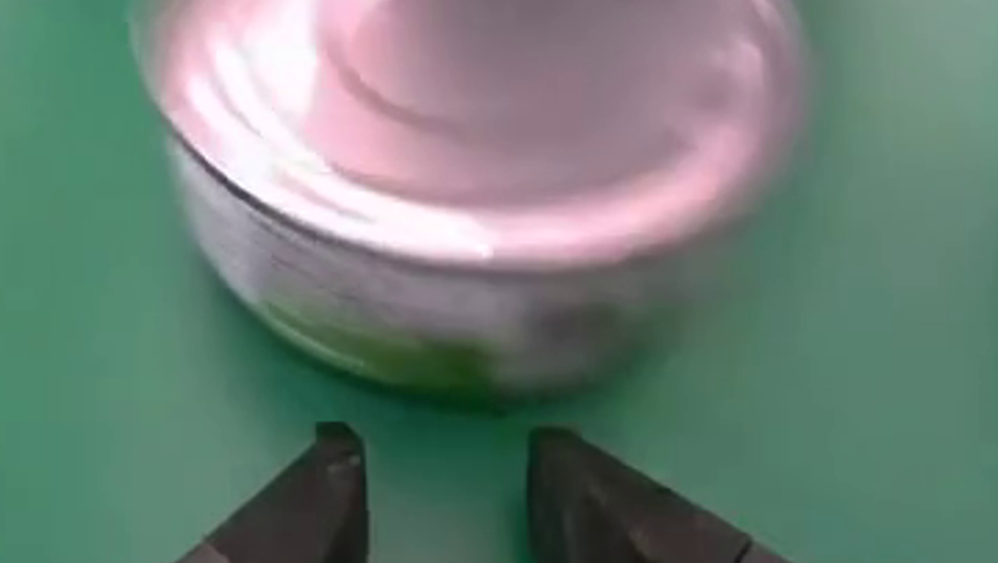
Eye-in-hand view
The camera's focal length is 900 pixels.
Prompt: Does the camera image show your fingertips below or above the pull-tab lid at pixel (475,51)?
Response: below

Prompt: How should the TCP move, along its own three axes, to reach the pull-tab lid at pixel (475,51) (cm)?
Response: 0.3cm to the right, 4.7cm up, 1.8cm forward

